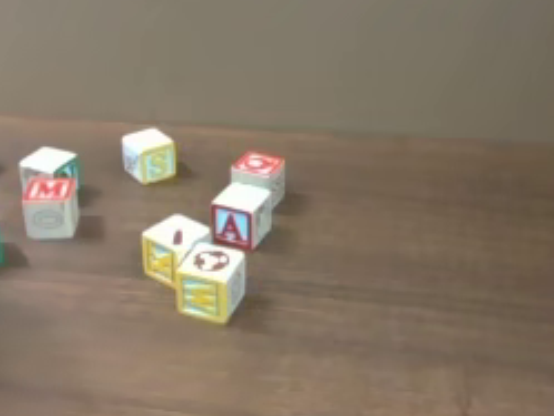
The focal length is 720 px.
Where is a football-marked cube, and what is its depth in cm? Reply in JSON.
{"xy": [176, 234], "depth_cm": 42.9}
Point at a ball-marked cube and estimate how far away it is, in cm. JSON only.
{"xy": [241, 205], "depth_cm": 46.1}
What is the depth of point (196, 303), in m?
0.40
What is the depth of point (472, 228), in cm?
49.2
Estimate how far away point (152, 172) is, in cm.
54.9
